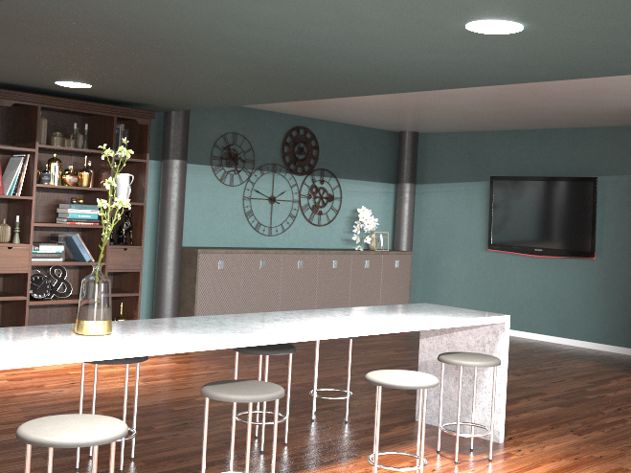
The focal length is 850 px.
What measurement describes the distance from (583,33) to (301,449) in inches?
96.1

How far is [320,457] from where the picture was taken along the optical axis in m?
4.25

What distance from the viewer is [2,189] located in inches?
258

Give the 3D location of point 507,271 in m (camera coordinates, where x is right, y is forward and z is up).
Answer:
(2.08, 9.08, -0.38)

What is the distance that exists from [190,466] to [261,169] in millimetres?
5006

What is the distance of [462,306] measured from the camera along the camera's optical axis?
9.53 meters

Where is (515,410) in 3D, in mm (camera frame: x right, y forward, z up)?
(1293, 5448, -1123)

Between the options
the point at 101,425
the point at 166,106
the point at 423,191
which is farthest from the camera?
the point at 423,191

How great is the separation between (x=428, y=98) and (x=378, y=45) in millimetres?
3074

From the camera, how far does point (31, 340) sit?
10.2 feet

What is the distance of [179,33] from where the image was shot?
4147 mm

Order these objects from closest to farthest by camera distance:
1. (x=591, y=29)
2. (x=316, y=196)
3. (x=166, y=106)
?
(x=591, y=29) < (x=166, y=106) < (x=316, y=196)

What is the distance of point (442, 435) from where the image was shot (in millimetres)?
4754

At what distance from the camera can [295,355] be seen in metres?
7.18

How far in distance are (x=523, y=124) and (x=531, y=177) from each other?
58cm

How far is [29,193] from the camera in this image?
21.8ft

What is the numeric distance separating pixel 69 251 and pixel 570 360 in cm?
447

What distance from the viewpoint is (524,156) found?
29.4 feet

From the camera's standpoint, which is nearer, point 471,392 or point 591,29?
point 591,29

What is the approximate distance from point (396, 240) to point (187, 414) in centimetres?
532

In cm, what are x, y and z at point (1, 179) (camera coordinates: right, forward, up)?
(-234, 653, 43)

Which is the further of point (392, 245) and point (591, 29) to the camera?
point (392, 245)
